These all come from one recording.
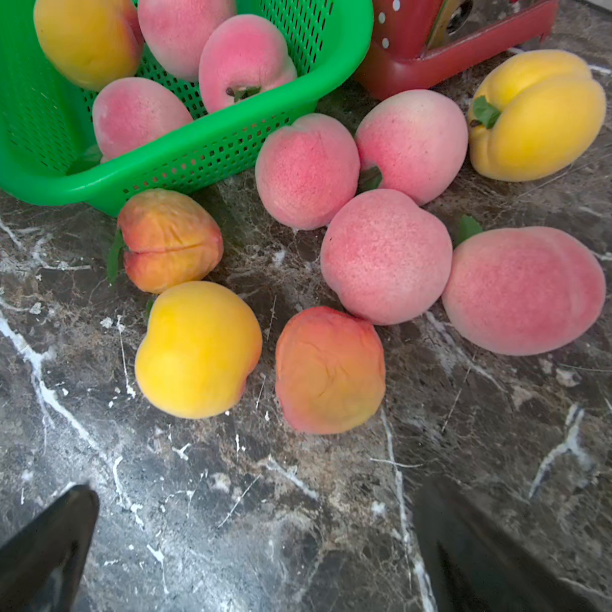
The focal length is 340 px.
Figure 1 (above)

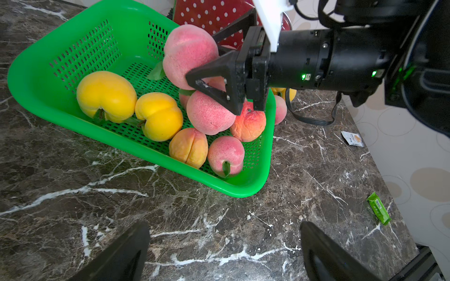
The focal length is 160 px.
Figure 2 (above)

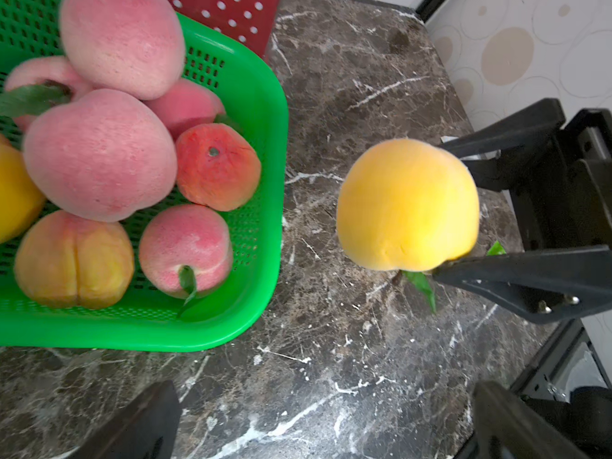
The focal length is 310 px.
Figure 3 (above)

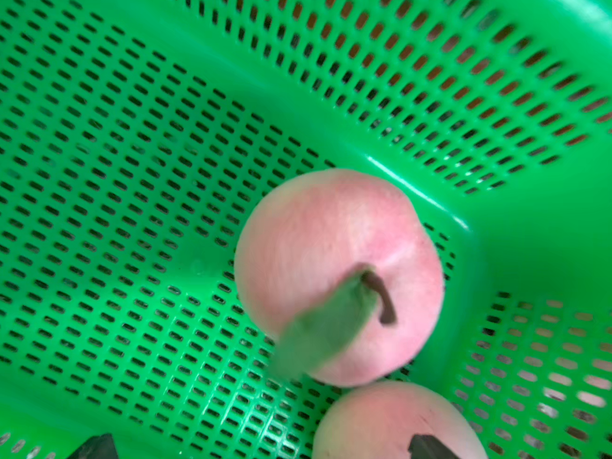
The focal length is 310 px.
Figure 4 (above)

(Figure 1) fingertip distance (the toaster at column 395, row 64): 12 in
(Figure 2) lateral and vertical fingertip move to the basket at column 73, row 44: left 9 in / up 4 in
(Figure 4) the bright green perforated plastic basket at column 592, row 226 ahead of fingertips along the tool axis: 3 in
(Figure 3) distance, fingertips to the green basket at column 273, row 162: 9 in
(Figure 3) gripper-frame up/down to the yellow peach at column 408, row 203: up 1 in
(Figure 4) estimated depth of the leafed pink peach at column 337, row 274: 4 in
